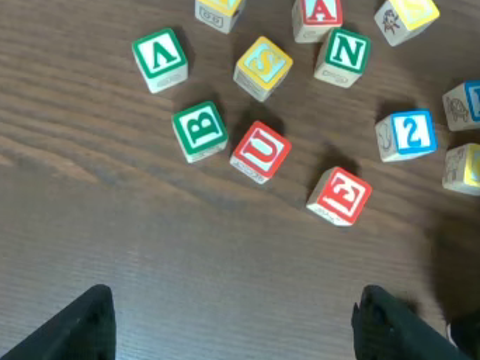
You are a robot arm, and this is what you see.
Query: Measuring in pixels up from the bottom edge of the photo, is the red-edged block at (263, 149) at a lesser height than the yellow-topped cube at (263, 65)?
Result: Yes
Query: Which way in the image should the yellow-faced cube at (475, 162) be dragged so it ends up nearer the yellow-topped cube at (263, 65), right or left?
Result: Left
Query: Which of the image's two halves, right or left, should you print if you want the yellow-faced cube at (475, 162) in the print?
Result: Right
